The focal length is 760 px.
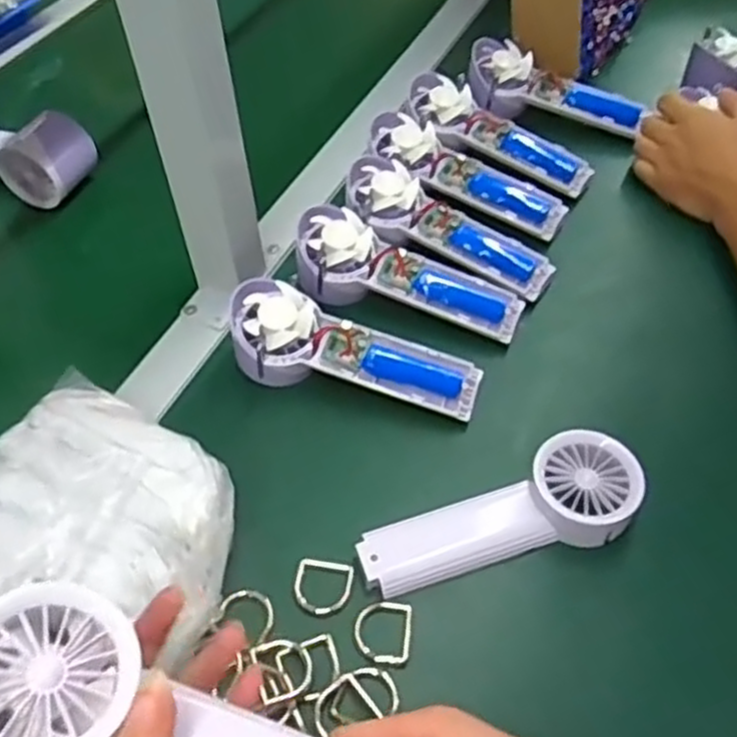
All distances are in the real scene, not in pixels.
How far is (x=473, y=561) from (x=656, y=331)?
0.251m

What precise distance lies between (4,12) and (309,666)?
2.651 feet

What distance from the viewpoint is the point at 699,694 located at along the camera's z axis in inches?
23.54

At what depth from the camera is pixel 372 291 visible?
56.9 cm

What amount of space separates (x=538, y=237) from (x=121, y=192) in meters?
0.389

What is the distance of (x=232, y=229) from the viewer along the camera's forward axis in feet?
1.745

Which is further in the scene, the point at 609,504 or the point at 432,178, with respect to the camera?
the point at 432,178

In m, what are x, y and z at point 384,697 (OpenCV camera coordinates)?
(0.008, 0.171, 0.399)

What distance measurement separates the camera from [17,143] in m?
0.637

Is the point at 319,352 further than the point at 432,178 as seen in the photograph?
No

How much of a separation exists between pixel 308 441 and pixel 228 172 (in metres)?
0.187

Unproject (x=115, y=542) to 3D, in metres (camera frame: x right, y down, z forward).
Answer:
(-0.139, 0.095, 0.416)

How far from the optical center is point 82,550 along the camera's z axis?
1.338 feet

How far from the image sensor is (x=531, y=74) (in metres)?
0.713

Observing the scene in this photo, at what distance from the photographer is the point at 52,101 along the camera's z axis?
3.137ft

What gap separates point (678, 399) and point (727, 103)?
266 millimetres

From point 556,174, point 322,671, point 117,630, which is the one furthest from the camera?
point 556,174

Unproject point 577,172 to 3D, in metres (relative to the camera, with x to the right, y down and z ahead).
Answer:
(0.178, -0.168, 0.652)

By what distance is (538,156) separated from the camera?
65.6cm

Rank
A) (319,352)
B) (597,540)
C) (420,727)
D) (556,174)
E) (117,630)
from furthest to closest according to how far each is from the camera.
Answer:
(556,174) > (319,352) > (597,540) > (420,727) > (117,630)

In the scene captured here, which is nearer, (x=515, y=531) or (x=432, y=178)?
(x=515, y=531)

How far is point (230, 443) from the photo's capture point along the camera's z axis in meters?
0.496

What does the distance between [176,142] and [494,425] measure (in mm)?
278
